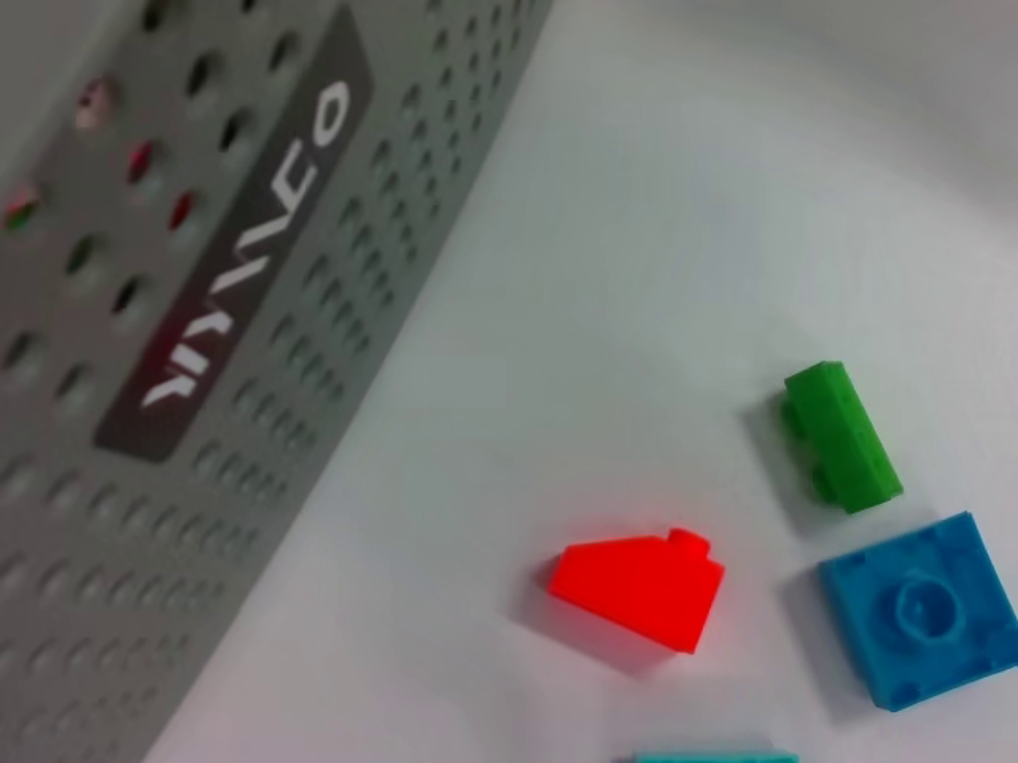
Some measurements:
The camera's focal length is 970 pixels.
Spin the picture half a turn in its own plane. Which side of the green block near x=824, y=414 is the red block near x=652, y=584 on then, left or right? -> Right.
If you covered the half of the photo that doesn't show the green block near x=824, y=414, which half would stay visible, right or left? -> Right.
